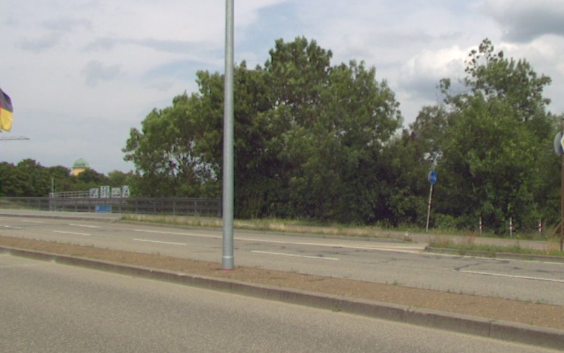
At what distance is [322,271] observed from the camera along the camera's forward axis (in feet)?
38.5

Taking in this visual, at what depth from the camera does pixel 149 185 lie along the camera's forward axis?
44413 millimetres

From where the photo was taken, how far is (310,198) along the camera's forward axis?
34.1 meters

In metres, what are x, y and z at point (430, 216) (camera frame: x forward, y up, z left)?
(31.00, -1.86, -7.15)

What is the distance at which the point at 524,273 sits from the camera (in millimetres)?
11813

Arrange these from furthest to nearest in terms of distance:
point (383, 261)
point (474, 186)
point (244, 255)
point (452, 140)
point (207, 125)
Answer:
point (207, 125), point (452, 140), point (474, 186), point (244, 255), point (383, 261)

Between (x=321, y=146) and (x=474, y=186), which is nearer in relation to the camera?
(x=474, y=186)

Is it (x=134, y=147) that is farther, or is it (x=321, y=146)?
(x=134, y=147)

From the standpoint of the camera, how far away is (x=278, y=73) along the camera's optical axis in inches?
1360

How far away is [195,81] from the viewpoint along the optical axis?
38.6m

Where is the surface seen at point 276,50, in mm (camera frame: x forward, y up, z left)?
(35867, 6687, 274)

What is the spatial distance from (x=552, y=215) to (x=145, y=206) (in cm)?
2682

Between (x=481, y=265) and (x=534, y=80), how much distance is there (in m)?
34.0

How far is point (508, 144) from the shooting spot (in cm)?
3065

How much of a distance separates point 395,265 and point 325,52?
78.2 ft

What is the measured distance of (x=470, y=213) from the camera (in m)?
34.2

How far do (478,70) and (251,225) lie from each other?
22.6 meters

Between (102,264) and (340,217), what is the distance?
26.1 m

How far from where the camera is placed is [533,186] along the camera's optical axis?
29856 millimetres

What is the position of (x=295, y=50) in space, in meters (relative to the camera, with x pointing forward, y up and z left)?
(35.33, 6.60, -0.76)

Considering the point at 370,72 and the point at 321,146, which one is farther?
the point at 321,146

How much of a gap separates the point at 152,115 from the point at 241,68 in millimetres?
8573

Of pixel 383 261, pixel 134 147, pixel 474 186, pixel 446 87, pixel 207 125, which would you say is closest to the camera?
pixel 383 261
